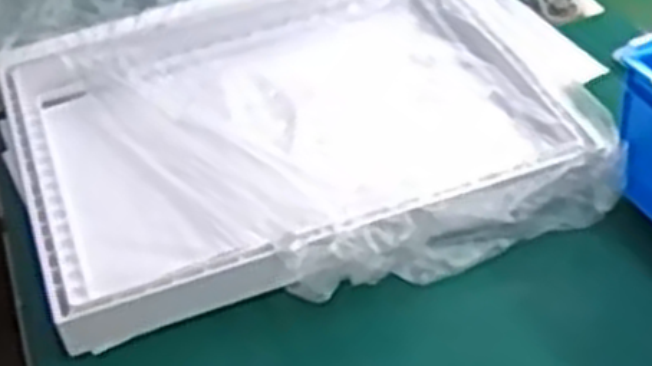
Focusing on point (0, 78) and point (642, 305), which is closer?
point (642, 305)

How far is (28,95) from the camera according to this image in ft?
2.567

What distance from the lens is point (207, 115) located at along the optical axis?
0.741 metres

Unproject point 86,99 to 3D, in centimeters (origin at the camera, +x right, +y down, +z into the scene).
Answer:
(-16.6, -5.7, 79.3)

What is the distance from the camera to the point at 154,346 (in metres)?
0.613

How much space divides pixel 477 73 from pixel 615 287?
199 millimetres

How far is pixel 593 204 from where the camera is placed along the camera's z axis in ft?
2.050

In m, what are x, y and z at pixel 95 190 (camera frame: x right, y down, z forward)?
(-0.143, 0.005, 0.707)

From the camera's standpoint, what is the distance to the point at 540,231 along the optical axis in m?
0.621

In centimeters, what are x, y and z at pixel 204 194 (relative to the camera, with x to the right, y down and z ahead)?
(-7.4, 0.7, 68.7)

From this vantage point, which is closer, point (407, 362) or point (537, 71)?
point (407, 362)

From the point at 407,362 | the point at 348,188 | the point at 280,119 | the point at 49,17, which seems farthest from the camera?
the point at 49,17

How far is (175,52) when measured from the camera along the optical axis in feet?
2.639

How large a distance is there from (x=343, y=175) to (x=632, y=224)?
17.2 centimetres

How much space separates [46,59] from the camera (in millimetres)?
802

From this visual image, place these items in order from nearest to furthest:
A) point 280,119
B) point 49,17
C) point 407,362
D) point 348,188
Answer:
point 407,362, point 348,188, point 280,119, point 49,17

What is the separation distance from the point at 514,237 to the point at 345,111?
6.17 inches

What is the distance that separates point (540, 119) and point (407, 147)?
83mm

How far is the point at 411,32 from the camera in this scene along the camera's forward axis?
0.782m

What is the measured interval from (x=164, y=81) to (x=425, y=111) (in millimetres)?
194

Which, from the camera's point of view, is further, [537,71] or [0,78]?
[0,78]

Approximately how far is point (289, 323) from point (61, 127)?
251 mm

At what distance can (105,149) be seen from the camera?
73.6cm
